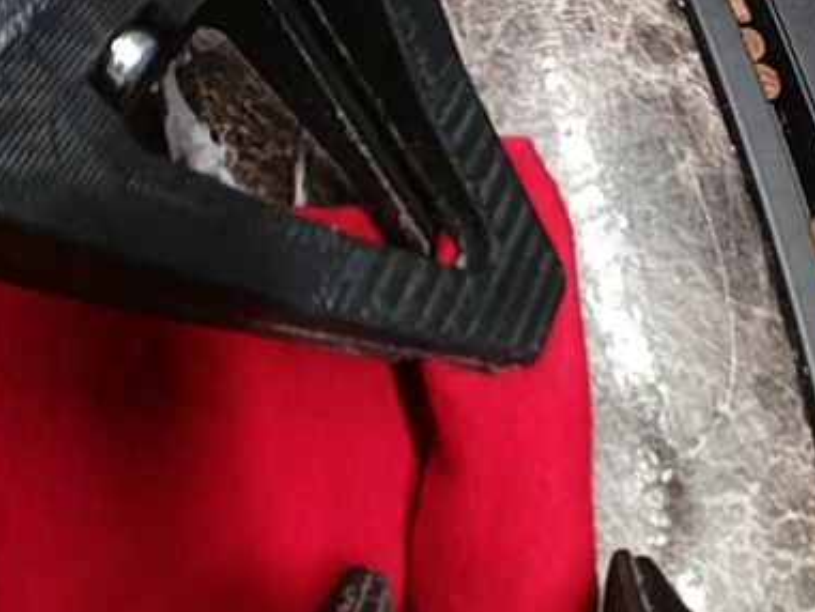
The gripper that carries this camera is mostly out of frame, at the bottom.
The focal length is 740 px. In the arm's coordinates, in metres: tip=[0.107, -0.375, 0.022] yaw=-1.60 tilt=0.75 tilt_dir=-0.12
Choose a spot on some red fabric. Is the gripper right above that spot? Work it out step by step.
Red fabric: at (127, 501)
Where the gripper would land: (498, 586)
Error right in the picture ≈ -0.055 m
Error up in the picture ≈ 0.009 m
Picture right, in the arm's axes = (cos(yaw), sin(yaw)) = (cos(-1.60), sin(-1.60)) = (-0.029, -1.000)
Picture up, in the arm's axes = (-sin(yaw), cos(yaw)) = (1.000, -0.029)
Move = error right · picture right + error up · picture up = -0.055 · (-0.029, -1.000) + 0.009 · (1.000, -0.029) = (0.011, 0.055) m
New position = tip + move = (0.107, -0.375) + (0.011, 0.055) = (0.118, -0.320) m
Distance to move = √(0.011² + 0.055²) = 0.056 m
Lined up (within 0.02 m)? 0.056 ≥ 0.02, so no
